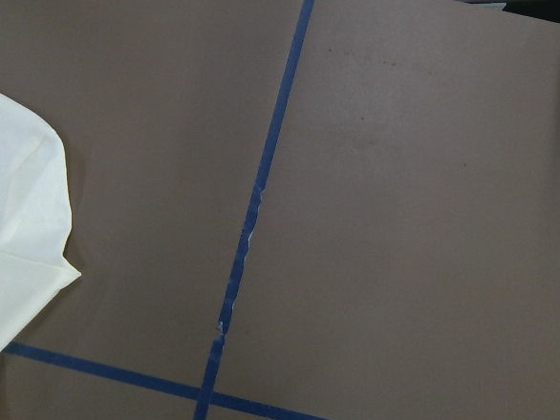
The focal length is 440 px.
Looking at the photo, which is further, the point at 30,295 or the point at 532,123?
the point at 532,123

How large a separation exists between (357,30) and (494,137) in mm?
160

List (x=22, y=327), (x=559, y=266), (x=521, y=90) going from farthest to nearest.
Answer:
(x=521, y=90) > (x=559, y=266) > (x=22, y=327)

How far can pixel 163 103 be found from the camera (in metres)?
0.404

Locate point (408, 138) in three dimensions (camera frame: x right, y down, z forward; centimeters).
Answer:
(11.6, -6.4, 39.6)

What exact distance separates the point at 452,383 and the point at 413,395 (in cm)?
3.4

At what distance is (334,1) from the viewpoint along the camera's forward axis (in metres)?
0.420

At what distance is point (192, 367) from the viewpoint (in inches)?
14.36

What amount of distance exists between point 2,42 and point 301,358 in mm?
398

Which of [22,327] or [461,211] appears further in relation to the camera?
[461,211]

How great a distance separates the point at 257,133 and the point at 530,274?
26.7cm

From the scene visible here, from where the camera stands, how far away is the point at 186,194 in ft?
1.278

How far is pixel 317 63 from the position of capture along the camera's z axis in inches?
16.11

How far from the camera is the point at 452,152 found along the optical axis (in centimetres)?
39.4

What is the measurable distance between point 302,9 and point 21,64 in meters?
0.268

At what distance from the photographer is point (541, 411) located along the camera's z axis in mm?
357

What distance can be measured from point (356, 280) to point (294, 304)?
57 millimetres

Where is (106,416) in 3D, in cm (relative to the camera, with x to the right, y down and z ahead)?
(-14.0, 16.7, 35.9)

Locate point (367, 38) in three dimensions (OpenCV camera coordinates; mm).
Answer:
(82, -161, 413)

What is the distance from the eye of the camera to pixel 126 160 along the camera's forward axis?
0.395m

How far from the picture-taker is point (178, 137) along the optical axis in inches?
15.67

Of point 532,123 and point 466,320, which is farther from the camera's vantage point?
point 532,123

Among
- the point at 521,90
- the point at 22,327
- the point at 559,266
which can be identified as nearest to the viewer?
the point at 22,327
